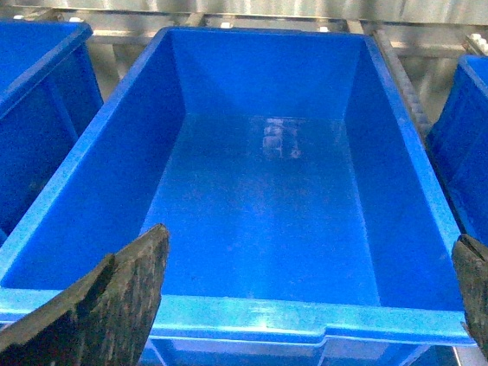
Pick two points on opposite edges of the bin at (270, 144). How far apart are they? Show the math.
True size ≈ 35.3 cm
Edges: (41, 195), (444, 197)
Size in pixels = √((444 − 41)² + (197 − 195)²) = 403 px
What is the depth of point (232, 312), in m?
0.212
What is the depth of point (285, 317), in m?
0.210
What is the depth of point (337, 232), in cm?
49.3
